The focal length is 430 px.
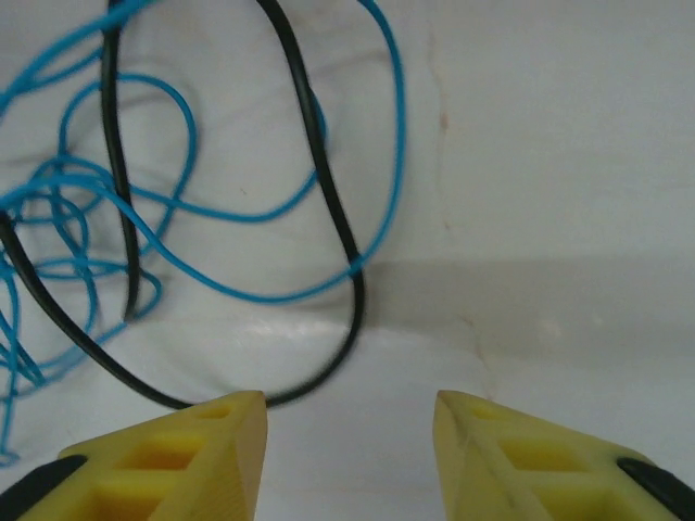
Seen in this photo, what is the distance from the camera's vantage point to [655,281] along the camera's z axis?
9.4cm

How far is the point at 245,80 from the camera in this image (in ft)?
0.326

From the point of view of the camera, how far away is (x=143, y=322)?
129mm

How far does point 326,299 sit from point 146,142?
0.062 metres

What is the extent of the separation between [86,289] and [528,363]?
0.128m

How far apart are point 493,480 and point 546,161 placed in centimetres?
6.5

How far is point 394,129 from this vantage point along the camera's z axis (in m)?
0.096

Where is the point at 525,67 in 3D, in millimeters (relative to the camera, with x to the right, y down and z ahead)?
(37, -39, 87)

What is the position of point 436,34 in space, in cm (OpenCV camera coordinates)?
(1.9, -4.7, 8.8)

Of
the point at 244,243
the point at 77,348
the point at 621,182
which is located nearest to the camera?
the point at 621,182

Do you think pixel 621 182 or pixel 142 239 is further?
pixel 142 239

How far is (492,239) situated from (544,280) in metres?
0.016

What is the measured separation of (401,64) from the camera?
0.299 ft

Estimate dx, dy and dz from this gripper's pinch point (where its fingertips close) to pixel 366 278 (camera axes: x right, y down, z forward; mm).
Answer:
(4, -29, 15)

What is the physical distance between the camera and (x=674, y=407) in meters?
0.102

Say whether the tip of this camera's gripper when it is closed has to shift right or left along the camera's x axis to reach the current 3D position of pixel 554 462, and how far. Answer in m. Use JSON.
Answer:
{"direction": "right", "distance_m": 0.034}

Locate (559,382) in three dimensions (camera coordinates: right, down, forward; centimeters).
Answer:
(5.4, 3.1, 10.6)

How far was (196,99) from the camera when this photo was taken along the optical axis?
10.4 centimetres

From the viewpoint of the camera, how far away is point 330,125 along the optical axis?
99 mm

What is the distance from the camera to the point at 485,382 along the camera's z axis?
111 millimetres

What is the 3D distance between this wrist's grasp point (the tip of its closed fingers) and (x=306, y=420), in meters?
0.038

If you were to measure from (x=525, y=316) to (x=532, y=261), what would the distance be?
0.014 meters

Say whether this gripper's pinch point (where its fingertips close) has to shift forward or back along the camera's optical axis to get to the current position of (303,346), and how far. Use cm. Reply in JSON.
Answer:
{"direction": "forward", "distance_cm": 2.5}

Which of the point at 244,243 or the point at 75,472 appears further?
the point at 244,243

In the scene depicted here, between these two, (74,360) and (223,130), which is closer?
(223,130)

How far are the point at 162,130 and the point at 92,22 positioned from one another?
29 millimetres

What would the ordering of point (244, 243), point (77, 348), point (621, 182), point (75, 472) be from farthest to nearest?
point (77, 348) > point (244, 243) > point (621, 182) > point (75, 472)
